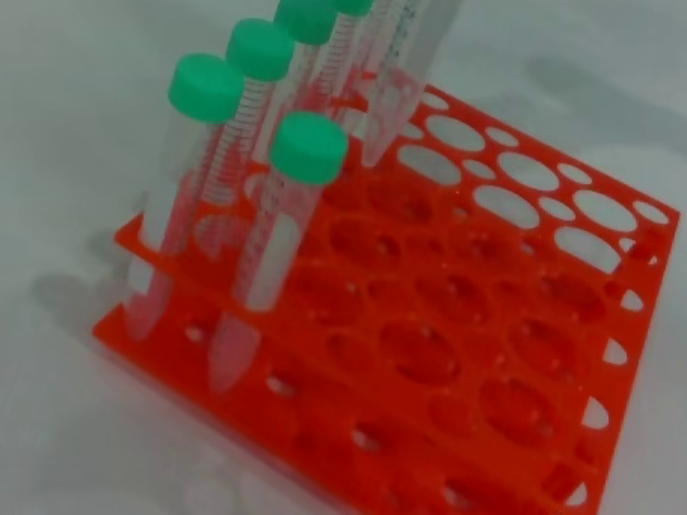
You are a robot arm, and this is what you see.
### Would a small pan to the left move the test tube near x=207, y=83 closer to the edge of the picture?
No

### Cropping away the half of the image with the test tube, which half would be kept, right or left?
Right

